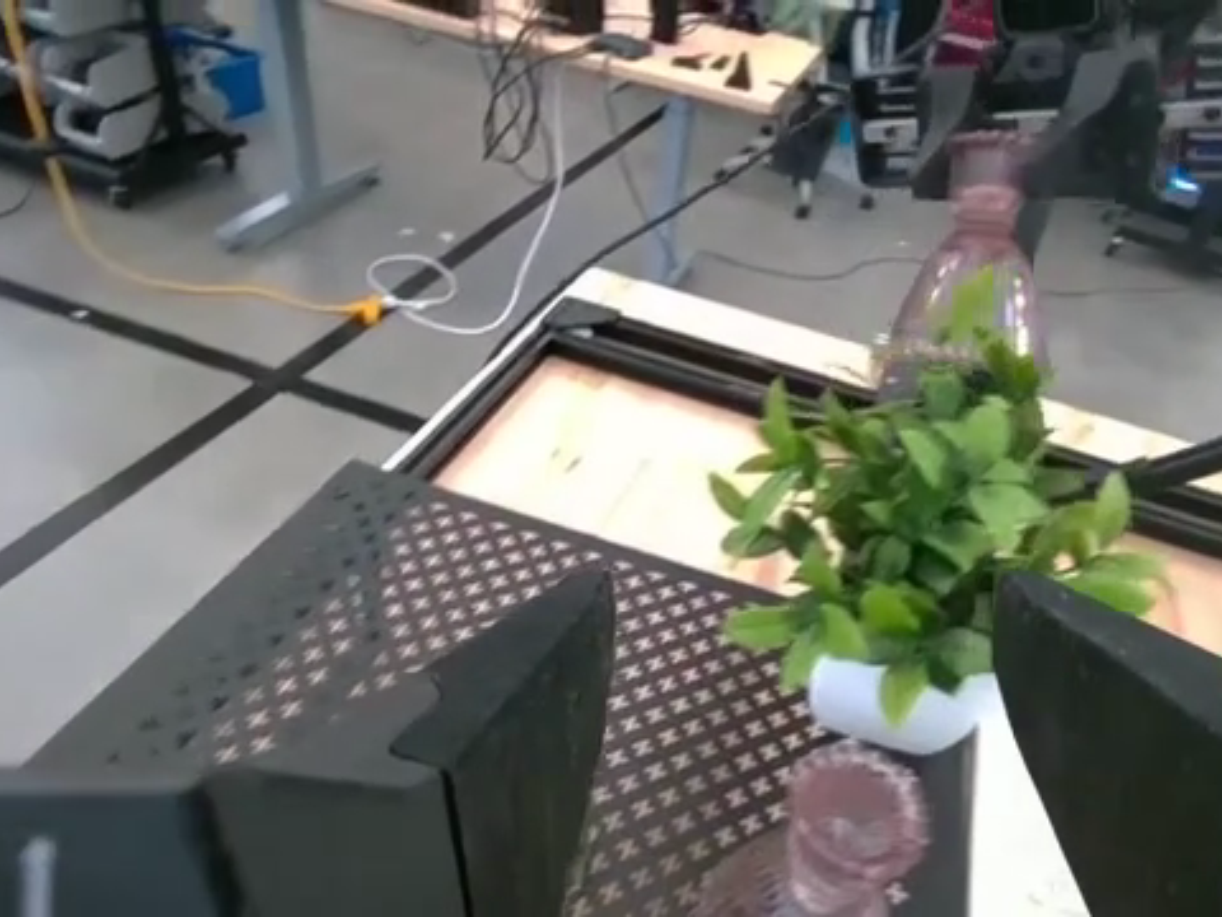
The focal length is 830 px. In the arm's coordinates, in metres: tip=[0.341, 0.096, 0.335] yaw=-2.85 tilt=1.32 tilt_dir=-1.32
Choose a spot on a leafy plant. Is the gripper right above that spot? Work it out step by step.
Leafy plant: pixel (912, 500)
Going straight down, the gripper lands: below the image
Gap right in the image: about 0.058 m
Gap up in the image: about 0.130 m
Image right, in the arm's axes = (cos(yaw), sin(yaw)) = (cos(-2.85), sin(-2.85)) = (-0.958, -0.287)
Image up, in the arm's axes = (-sin(yaw), cos(yaw)) = (0.287, -0.958)
Move = gap right * image right + gap up * image up = 0.058 * (-0.958, -0.287) + 0.130 * (0.287, -0.958) = (-0.018, -0.141) m
New position = tip + move = (0.341, 0.096) + (-0.018, -0.141) = (0.323, -0.045) m
Length of the move = sqrt((-0.018)^2 + (-0.141)^2) = 0.142 m
Lined up (within 0.02 m)? 0.142 >= 0.02, so no
